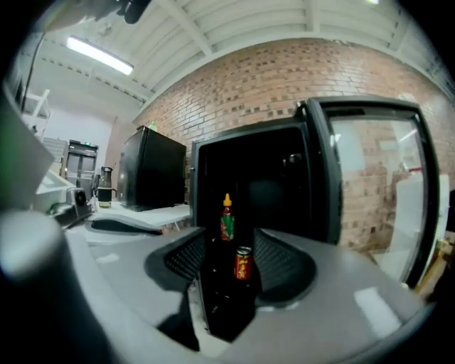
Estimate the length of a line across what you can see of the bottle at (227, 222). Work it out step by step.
Actual size ≈ 17.9 cm
Edges: (227, 193), (227, 240)
Apparent size = 240 - 193 = 47 px
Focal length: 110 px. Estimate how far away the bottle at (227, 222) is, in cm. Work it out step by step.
Distance from the camera = focal length · actual size / apparent size = 110 · 17.9 / 47 = 41.9 cm
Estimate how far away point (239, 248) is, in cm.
35.0
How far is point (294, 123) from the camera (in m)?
0.23
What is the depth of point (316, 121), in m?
0.16
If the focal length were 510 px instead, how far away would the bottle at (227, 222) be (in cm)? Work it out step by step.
Distance from the camera = focal length · actual size / apparent size = 510 · 17.9 / 47 = 194.2 cm
